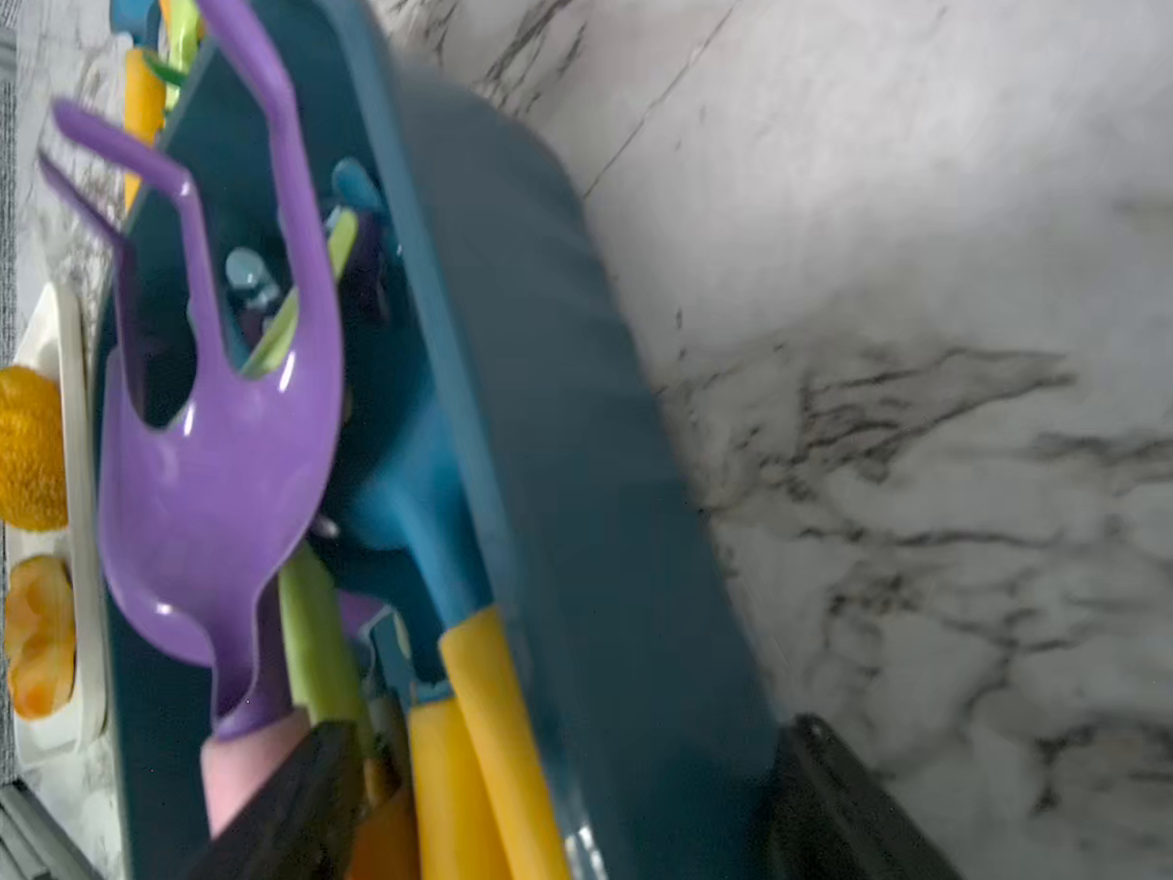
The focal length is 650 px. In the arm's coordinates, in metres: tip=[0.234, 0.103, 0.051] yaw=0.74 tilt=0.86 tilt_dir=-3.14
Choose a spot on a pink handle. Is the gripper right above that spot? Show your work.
Pink handle: pixel (238, 763)
Where the gripper would land: (716, 681)
Error right in the picture: about -0.051 m
Error up in the picture: about -0.006 m
Picture right, in the arm's axes = (cos(yaw), sin(yaw)) = (cos(0.74), sin(0.74)) = (0.738, 0.674)
Picture up, in the arm's axes = (-sin(yaw), cos(yaw)) = (-0.674, 0.738)
Move = error right * picture right + error up * picture up = -0.051 * (0.738, 0.674) + (-0.006) * (-0.674, 0.738) = (-0.034, -0.039) m
Goal = tip + move = (0.234, 0.103) + (-0.034, -0.039) = (0.200, 0.064) m
Length of the move = sqrt((-0.034)^2 + (-0.039)^2) = 0.052 m
Lined up (within 0.02 m)? 0.052 >= 0.02, so no
